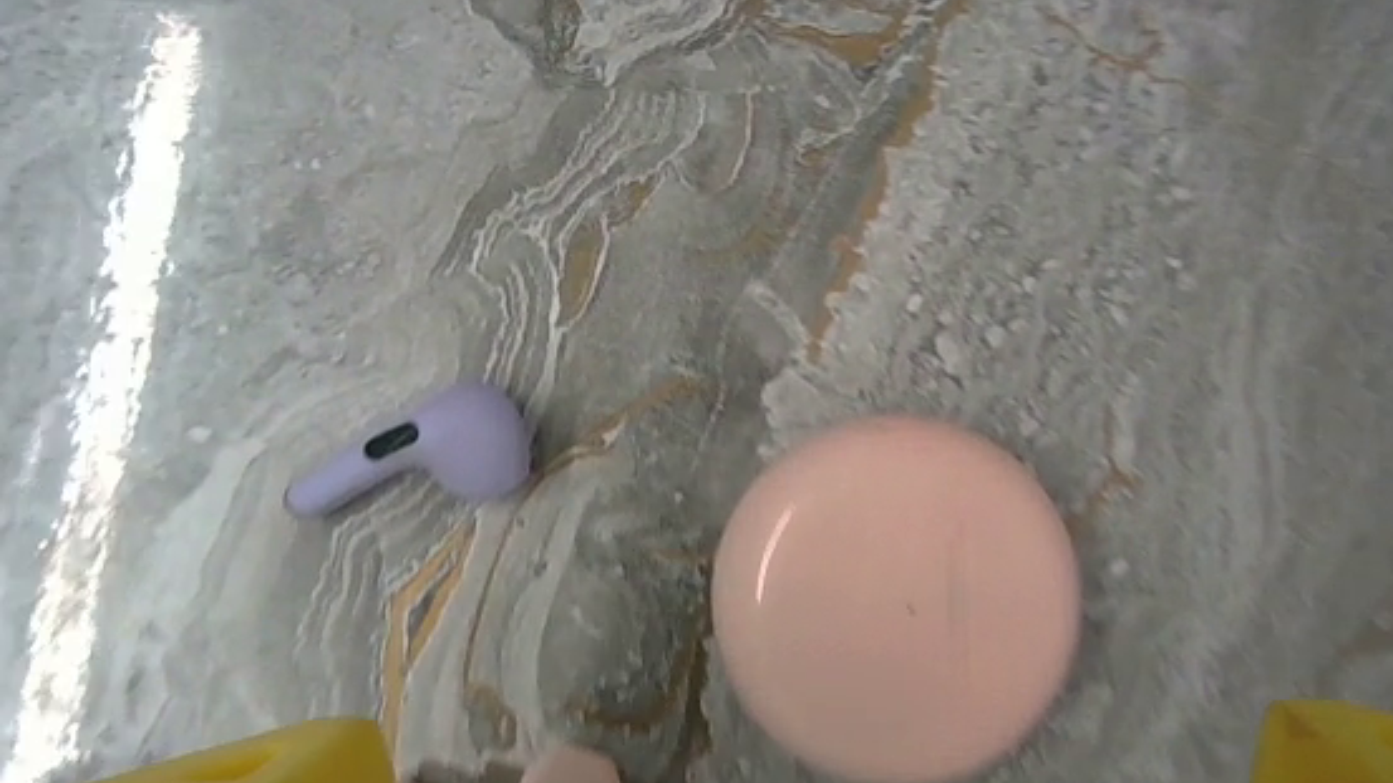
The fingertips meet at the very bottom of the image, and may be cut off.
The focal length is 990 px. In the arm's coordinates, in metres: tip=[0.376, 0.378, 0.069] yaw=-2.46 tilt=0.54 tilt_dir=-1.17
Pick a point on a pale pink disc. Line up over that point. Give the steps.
Pale pink disc: at (898, 577)
Going straight down, the gripper lands at: (777, 676)
Gap right in the picture ~ 0.016 m
Gap up in the picture ~ 0.012 m
Picture right, in the arm's axes = (cos(yaw), sin(yaw)) = (cos(-2.46), sin(-2.46)) = (-0.777, -0.630)
Picture up, in the arm's axes = (-sin(yaw), cos(yaw)) = (0.630, -0.777)
Move = gap right * picture right + gap up * picture up = 0.016 * (-0.777, -0.630) + 0.012 * (0.630, -0.777) = (-0.005, -0.019) m
Target = tip + move = (0.376, 0.378) + (-0.005, -0.019) = (0.371, 0.359) m
Distance to move = sqrt((-0.005)**2 + (-0.019)**2) = 0.01965 m
Lined up before the move (within 0.02 m)? 0.01965 < 0.02, so yes
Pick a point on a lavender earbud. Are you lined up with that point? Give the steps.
Lavender earbud: at (467, 439)
Going straight down, the gripper lands at: (777, 676)
Gap right in the picture ~ -0.039 m
Gap up in the picture ~ 0.031 m
Picture right, in the arm's axes = (cos(yaw), sin(yaw)) = (cos(-2.46), sin(-2.46)) = (-0.777, -0.630)
Picture up, in the arm's axes = (-sin(yaw), cos(yaw)) = (0.630, -0.777)
Move = gap right * picture right + gap up * picture up = -0.039 * (-0.777, -0.630) + 0.031 * (0.630, -0.777) = (0.050, 0.000) m
Target = tip + move = (0.376, 0.378) + (0.050, 0.000) = (0.426, 0.378) m
Distance to move = sqrt(0.050**2 + 0.000**2) = 0.050 m
Lined up (within 0.02 m)? 0.050 >= 0.02, so no
